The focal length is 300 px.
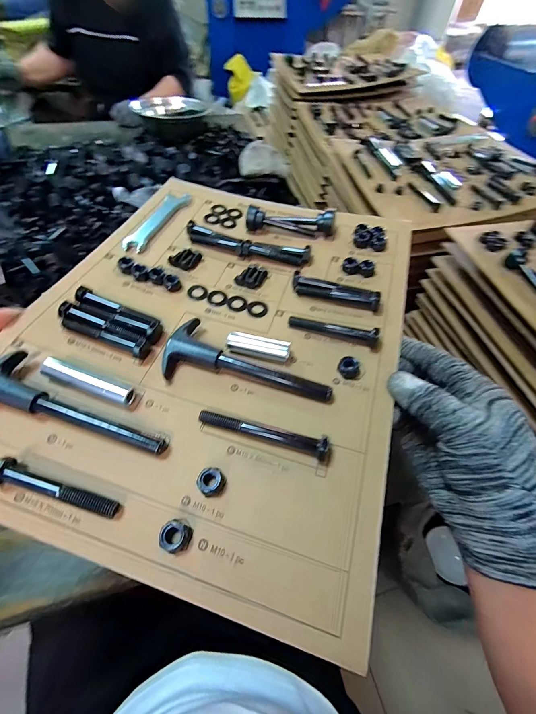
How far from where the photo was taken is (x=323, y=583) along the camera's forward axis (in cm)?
16.7

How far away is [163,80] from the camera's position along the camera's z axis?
3.726ft

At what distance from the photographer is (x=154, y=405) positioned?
0.737 ft

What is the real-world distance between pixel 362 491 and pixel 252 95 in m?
2.807

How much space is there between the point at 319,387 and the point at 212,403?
0.270 ft

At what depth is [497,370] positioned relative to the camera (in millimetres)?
406

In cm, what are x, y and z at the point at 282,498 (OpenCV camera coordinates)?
(0.9, 8.9, 19.0)

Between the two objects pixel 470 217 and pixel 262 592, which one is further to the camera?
pixel 470 217

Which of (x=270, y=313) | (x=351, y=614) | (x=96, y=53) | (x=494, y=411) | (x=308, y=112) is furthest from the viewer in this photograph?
(x=96, y=53)

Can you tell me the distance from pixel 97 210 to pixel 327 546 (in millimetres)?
826

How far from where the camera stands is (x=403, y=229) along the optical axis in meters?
0.330

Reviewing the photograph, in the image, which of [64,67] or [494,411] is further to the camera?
[64,67]

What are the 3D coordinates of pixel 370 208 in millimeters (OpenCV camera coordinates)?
(182, -265, 537)

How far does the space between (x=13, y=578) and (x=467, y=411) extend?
1.719 feet

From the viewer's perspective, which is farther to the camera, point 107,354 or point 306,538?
point 107,354

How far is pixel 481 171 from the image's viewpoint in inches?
22.78

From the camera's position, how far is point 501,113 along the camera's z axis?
1.452 metres

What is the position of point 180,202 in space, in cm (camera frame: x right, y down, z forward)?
(-10.4, -18.3, 35.8)

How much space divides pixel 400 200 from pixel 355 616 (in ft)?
1.908

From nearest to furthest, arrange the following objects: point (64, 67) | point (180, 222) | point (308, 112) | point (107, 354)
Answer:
point (107, 354) < point (180, 222) < point (308, 112) < point (64, 67)

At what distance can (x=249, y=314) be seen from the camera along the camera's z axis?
0.276m

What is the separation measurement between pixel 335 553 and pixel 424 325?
456mm

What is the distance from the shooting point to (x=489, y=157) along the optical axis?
22.99 inches
